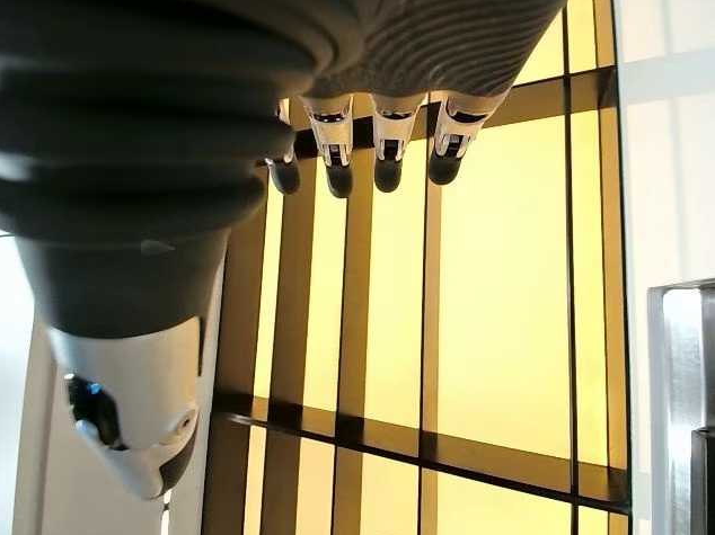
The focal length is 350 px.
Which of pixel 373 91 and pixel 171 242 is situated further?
pixel 373 91

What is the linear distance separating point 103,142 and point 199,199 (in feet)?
0.038

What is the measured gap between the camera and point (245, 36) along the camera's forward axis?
39mm

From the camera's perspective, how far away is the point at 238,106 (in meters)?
0.044

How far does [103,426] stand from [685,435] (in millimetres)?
398

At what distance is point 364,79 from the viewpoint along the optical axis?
9.0 cm

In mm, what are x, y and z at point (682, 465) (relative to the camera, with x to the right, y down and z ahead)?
(260, 159, 287)

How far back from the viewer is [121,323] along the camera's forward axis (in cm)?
4.9

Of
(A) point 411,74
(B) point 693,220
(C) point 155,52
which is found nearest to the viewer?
(C) point 155,52

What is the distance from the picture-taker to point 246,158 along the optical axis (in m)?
0.048

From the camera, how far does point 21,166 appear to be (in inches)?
1.44

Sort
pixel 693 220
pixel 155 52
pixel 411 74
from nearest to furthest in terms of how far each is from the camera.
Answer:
1. pixel 155 52
2. pixel 411 74
3. pixel 693 220

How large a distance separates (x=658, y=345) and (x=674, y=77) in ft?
0.707

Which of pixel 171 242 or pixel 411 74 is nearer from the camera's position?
pixel 171 242

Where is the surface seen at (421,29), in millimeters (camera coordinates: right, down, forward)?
(12, -46, 73)

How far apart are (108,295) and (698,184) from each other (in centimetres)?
36.9

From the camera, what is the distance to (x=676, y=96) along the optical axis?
11.54 inches

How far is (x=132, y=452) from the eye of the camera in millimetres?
60

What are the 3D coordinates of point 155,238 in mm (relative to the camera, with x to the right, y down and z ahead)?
(-25, -4, 44)

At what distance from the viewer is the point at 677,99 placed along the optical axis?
0.293 metres

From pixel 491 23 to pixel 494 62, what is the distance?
0.016 metres

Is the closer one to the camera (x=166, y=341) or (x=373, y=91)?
(x=166, y=341)

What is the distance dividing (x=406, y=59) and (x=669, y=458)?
1.261 feet
